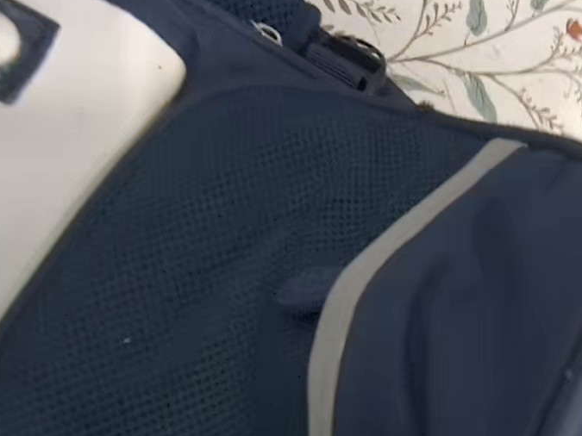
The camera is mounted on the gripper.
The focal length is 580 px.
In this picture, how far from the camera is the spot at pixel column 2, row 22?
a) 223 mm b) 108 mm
a

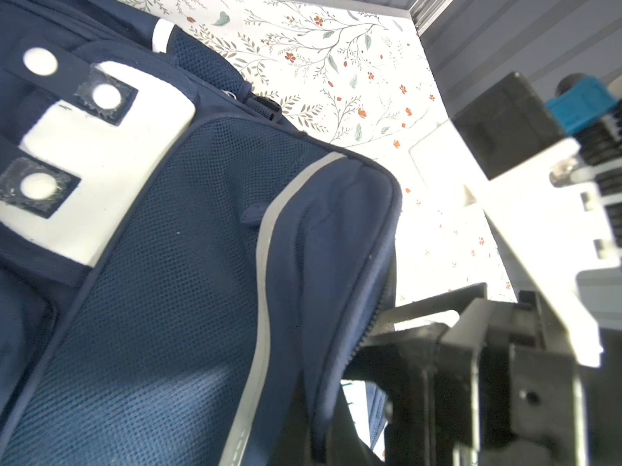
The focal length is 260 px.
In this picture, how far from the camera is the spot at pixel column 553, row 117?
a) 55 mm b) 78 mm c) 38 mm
b

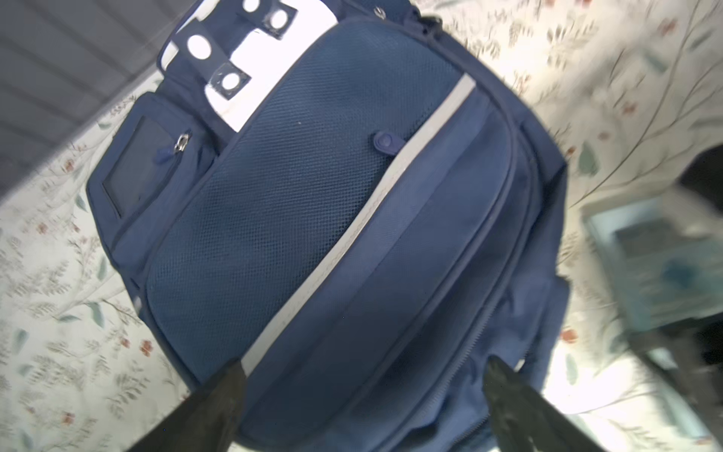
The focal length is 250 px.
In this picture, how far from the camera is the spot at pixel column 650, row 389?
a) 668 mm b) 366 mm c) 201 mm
c

